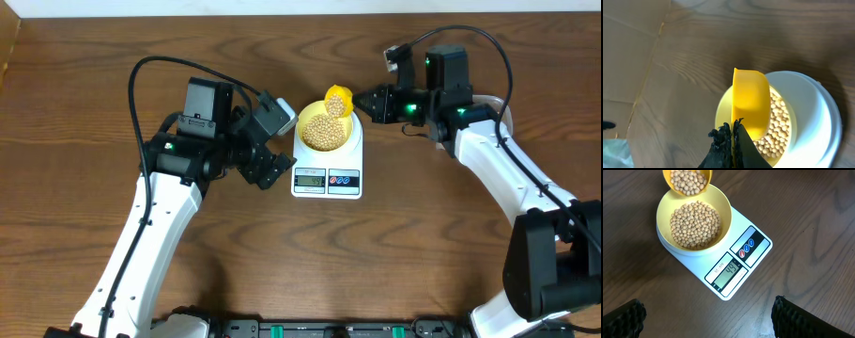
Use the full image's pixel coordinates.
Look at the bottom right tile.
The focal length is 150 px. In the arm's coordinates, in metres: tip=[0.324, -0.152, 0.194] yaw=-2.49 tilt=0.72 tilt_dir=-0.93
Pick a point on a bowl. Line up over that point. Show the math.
Bowl: pixel (663, 225)
Where the gripper would land: (707, 299)
Gap right in the picture ≈ -0.073 m
Gap up in the picture ≈ 0.119 m
Picture right, in the arm's axes = (cos(yaw), sin(yaw)) = (cos(-2.49), sin(-2.49)) = (-0.795, -0.606)
Picture up, in the arm's axes = (-sin(yaw), cos(yaw)) = (0.606, -0.795)
Move = gap right × picture right + gap up × picture up = -0.073 × (-0.795, -0.606) + 0.119 × (0.606, -0.795) = (0.130, -0.050) m
Goal = tip + move = (0.324, -0.152) + (0.130, -0.050) = (0.454, -0.202) m
Distance to move = √(0.130² + (-0.050)²) = 0.139 m
Already lined up (within 0.02 m)? 0.139 ≥ 0.02, so no
